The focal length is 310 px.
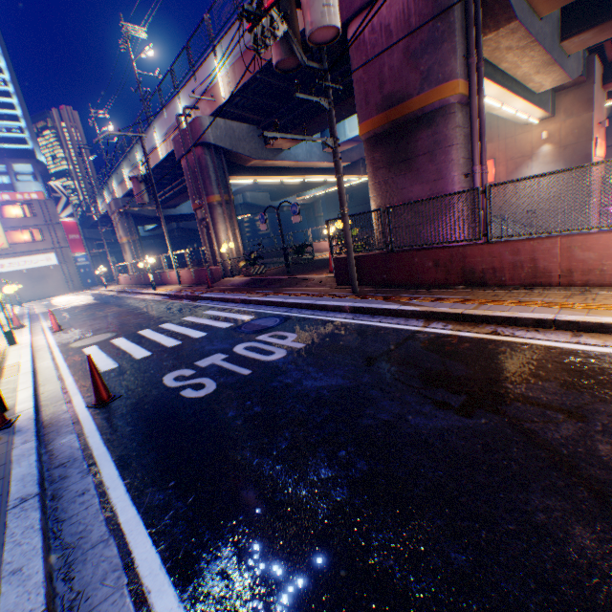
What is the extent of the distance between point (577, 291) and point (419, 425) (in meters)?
5.00

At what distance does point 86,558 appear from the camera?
7.69ft

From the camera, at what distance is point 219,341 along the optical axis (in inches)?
290

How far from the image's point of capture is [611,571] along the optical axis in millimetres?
1726

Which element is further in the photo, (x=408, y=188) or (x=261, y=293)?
(x=261, y=293)

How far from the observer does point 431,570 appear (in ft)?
6.18

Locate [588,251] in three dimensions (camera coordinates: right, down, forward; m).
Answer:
(5.27, -1.03, 5.71)

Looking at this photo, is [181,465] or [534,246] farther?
[534,246]

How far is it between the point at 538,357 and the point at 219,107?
18.6m

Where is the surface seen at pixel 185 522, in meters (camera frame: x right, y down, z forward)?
(-1.00, 1.79, 2.53)

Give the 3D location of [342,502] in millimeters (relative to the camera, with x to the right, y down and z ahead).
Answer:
(296, 1578, 2457)

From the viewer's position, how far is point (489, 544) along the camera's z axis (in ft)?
6.46

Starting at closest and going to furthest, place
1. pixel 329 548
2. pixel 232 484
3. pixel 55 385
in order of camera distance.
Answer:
pixel 329 548 → pixel 232 484 → pixel 55 385

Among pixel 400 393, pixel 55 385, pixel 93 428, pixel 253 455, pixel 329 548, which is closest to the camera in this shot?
pixel 329 548

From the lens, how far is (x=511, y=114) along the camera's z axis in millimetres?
16766

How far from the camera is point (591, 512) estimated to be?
2.06m

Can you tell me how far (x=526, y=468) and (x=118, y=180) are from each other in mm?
40291

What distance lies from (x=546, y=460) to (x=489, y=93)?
15766 mm

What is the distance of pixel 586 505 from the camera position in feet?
6.91

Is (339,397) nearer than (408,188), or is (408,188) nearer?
(339,397)

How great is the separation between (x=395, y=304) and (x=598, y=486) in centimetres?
508

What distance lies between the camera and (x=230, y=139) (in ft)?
59.7

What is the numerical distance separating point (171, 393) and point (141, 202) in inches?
714
